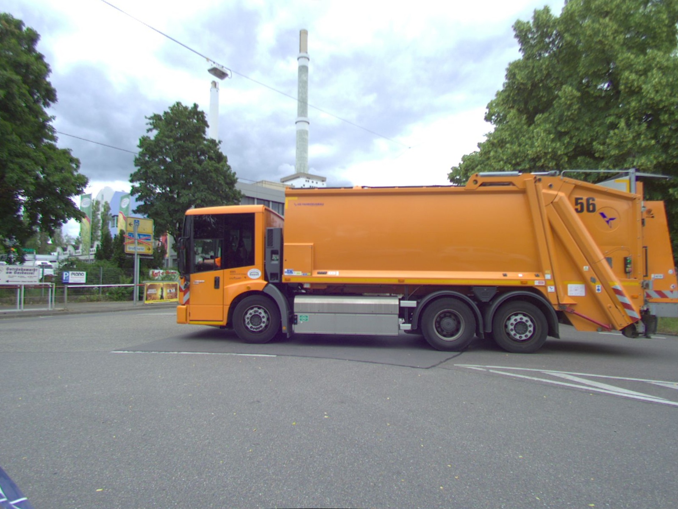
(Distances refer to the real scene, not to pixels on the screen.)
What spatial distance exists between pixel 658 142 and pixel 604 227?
861cm

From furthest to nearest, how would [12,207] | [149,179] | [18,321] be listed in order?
[149,179], [12,207], [18,321]

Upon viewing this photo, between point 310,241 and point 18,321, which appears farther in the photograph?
point 18,321

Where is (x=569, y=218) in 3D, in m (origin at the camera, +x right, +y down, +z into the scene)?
(4.23, -0.64, 8.00)

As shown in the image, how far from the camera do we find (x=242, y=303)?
875 centimetres

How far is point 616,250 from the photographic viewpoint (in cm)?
791

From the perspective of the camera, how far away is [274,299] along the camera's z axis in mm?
8563

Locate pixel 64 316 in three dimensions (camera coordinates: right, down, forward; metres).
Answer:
(-9.39, 2.06, 14.01)

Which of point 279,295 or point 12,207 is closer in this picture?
point 279,295

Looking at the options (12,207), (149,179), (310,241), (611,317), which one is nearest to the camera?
(611,317)

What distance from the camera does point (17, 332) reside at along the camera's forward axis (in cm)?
941

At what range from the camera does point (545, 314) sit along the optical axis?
8.11 m

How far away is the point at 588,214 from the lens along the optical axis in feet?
26.3

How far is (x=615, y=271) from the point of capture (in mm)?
7904

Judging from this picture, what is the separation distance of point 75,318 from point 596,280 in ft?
46.8

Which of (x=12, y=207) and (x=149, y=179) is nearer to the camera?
(x=12, y=207)

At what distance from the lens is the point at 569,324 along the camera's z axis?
7.93 meters

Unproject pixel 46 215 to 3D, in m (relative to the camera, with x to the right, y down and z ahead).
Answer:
(-14.80, -1.92, 20.65)

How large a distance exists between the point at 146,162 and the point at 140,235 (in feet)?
17.0

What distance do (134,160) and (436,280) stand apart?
70.6ft

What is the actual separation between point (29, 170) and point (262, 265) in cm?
1369

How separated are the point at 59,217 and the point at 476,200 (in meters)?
19.6

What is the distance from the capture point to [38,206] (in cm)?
1925
